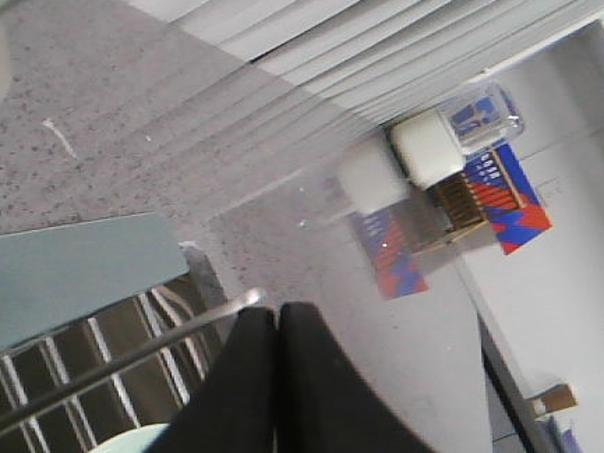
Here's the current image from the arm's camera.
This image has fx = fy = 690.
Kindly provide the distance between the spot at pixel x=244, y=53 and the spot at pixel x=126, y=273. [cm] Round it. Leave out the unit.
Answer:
44
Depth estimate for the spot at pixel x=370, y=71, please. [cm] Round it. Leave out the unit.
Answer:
112
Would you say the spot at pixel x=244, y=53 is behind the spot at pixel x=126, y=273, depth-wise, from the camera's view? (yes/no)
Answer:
Yes
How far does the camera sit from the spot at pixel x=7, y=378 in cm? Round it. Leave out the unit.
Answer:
26
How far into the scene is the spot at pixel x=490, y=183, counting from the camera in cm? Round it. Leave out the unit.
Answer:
228
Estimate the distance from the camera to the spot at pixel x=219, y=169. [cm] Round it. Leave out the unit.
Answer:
50
